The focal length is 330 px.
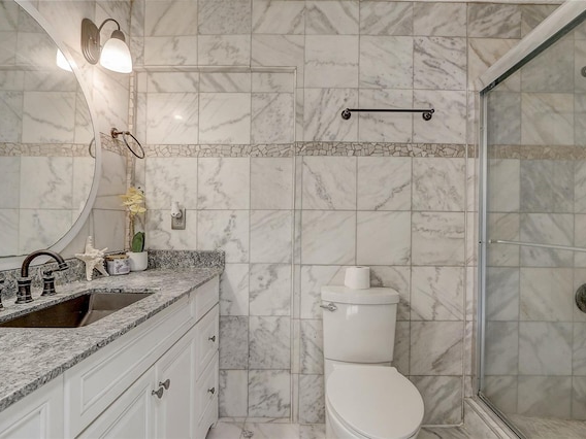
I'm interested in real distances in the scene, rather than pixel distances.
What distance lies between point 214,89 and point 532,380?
227 centimetres

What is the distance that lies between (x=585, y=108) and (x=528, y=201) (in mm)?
460

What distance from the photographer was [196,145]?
200 centimetres

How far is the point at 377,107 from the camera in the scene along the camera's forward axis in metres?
1.90

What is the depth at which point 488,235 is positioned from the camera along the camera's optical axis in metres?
1.82

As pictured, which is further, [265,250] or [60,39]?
[265,250]

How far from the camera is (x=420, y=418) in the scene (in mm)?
1175

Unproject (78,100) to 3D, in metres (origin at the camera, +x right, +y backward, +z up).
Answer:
(-0.99, -1.56, 0.55)

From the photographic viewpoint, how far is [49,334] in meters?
0.84

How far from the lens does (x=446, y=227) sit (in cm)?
189

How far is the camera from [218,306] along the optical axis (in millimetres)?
1934

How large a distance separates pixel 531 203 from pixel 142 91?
2213mm

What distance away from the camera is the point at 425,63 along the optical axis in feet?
6.23

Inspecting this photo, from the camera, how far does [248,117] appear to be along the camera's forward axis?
198 centimetres

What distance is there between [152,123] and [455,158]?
71.7 inches

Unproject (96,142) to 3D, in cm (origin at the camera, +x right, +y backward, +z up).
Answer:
(-99, -169, 39)

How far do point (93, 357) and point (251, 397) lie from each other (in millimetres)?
1390

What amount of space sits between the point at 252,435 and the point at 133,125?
74.9 inches

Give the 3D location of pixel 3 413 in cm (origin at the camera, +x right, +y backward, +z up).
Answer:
(-47, -55, -32)

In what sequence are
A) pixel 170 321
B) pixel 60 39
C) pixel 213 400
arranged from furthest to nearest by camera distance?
pixel 213 400 > pixel 60 39 > pixel 170 321

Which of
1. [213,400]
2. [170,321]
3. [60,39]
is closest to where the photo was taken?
[170,321]

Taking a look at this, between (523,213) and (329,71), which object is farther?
(329,71)

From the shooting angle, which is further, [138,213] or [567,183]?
[138,213]
